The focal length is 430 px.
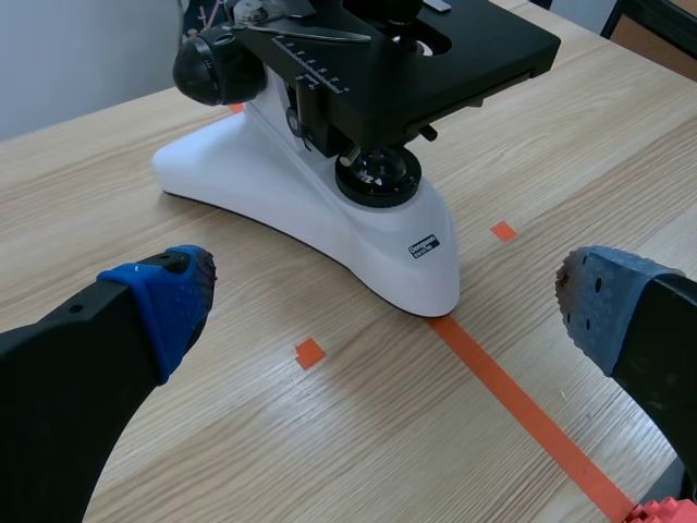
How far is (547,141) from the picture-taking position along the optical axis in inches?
18.96

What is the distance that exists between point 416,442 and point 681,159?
44.7 cm

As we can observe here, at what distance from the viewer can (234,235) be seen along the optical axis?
1.245 feet

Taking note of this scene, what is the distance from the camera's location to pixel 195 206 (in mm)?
398

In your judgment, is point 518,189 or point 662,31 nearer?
point 518,189

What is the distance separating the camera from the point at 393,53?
0.219 m

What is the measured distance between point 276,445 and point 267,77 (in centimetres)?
25.4

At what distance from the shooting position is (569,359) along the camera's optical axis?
1.056 ft

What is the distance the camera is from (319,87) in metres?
0.209

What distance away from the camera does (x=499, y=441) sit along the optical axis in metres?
0.284

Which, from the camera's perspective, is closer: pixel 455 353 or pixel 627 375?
pixel 627 375

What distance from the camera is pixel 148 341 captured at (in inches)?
3.59

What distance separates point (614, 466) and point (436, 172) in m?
0.294

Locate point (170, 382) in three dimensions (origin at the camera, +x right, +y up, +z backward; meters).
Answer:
(-0.127, -0.080, -0.298)

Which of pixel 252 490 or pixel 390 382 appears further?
pixel 390 382

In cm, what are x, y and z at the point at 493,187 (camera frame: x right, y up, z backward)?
(14.3, 8.2, -43.1)

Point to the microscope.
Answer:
(328, 196)

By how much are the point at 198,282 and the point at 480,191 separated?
37.0 centimetres
